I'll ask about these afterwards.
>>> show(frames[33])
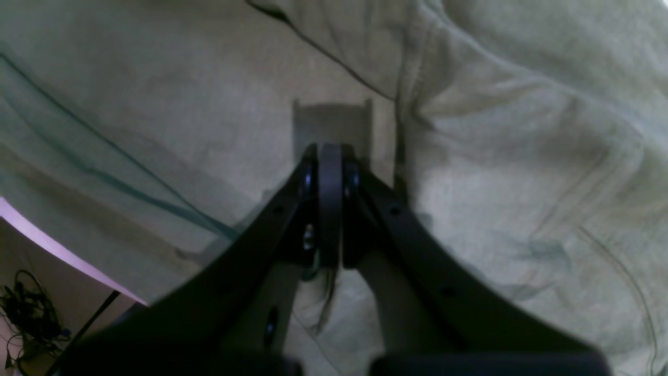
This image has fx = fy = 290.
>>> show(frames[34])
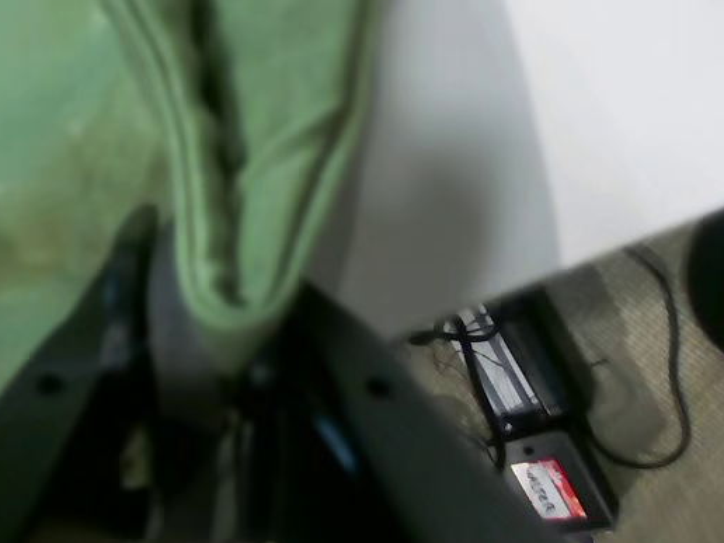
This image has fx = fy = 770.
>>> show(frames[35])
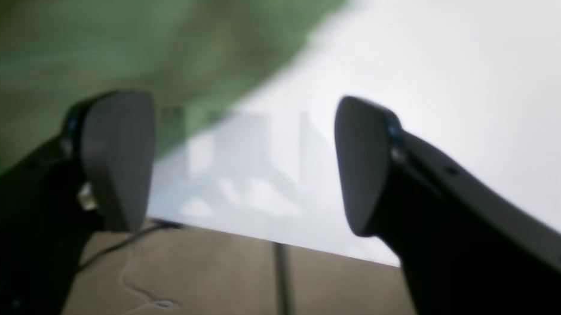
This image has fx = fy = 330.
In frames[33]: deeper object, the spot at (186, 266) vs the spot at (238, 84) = spot at (186, 266)
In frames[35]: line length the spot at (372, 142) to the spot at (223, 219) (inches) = 6.1
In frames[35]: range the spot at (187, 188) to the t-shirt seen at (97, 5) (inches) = 4.7
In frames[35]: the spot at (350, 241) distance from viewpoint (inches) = 9.0
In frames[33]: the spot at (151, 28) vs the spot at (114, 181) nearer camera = spot at (151, 28)
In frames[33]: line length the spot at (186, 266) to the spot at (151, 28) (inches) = 4.8
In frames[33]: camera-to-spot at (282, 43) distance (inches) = 4.7
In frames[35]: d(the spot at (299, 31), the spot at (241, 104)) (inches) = 2.0
